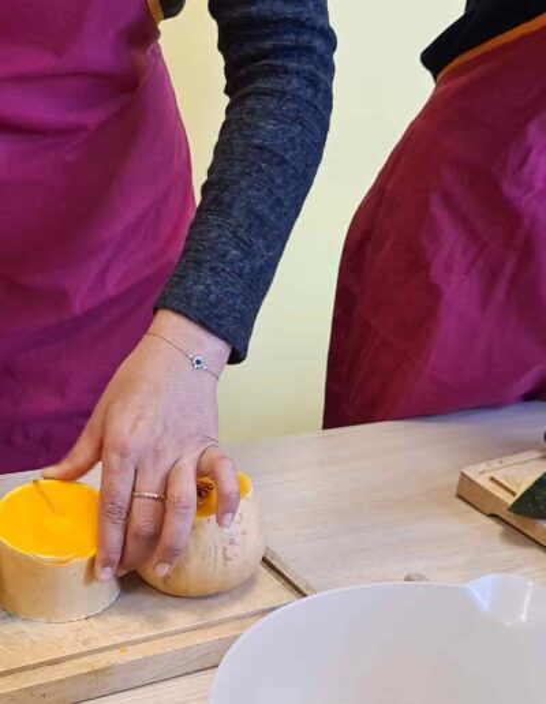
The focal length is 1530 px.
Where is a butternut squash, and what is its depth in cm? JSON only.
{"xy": [216, 547], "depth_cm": 105.6}
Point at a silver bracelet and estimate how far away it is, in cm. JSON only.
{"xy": [191, 358], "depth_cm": 110.6}
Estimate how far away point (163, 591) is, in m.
1.058
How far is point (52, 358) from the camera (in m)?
1.385
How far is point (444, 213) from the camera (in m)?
1.458
